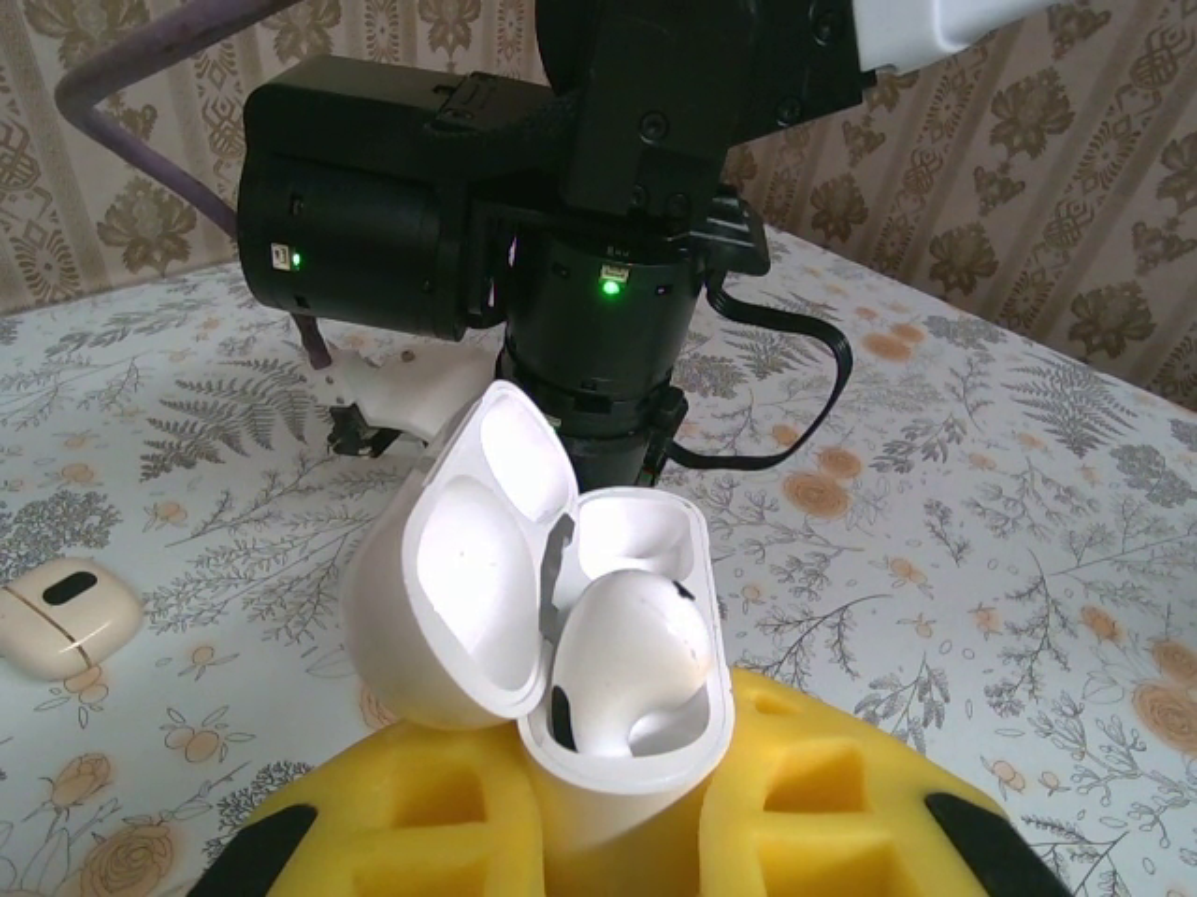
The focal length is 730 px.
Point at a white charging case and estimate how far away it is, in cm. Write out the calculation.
Location: (455, 602)
Edges: (389, 504), (730, 734)
Size in pixels = √((730 − 389)² + (734 − 504)²) = 411 px
Real size ≈ 3.9 cm
Depth = focal length × real size ÷ size in pixels = 730 × 3.9 ÷ 411 = 6.9 cm
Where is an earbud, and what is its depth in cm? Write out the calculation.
Location: (633, 649)
Edges: (560, 640), (694, 693)
Size in pixels = √((694 − 560)² + (693 − 640)²) = 144 px
Real size ≈ 1.4 cm
Depth = focal length × real size ÷ size in pixels = 730 × 1.4 ÷ 144 = 7.1 cm
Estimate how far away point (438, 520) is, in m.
0.070
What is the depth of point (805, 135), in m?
0.775
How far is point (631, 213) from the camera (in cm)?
18.7
